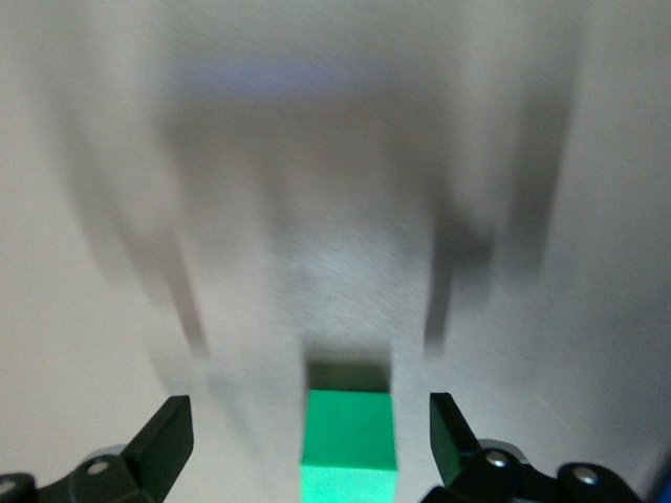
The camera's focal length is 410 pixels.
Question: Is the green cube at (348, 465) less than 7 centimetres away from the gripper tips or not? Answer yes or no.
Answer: Yes.

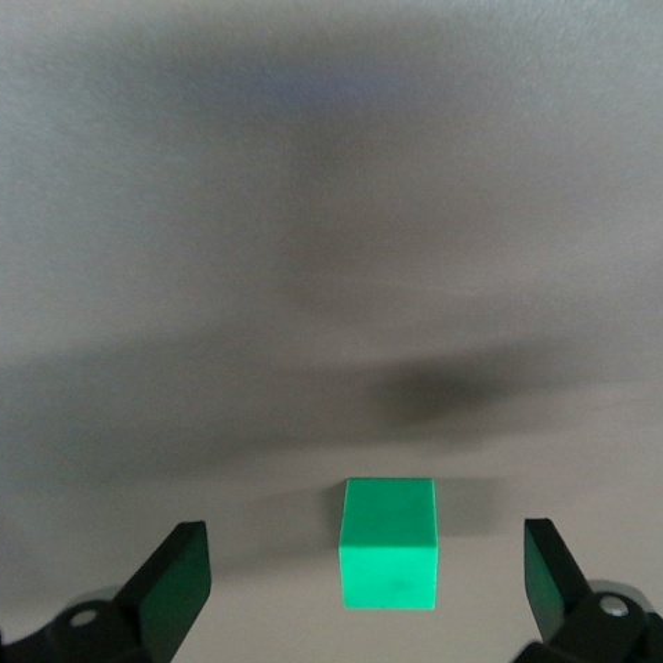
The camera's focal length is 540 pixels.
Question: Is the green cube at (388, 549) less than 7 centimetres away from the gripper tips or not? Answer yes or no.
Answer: Yes.

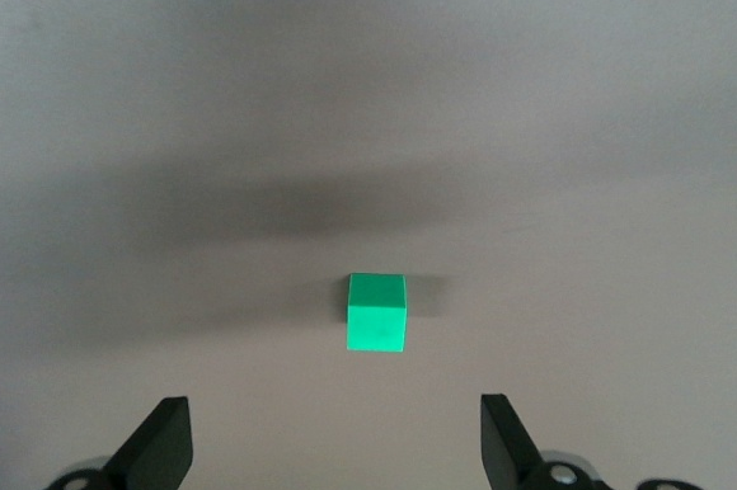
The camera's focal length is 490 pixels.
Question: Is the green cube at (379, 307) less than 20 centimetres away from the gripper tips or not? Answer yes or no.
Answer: Yes.

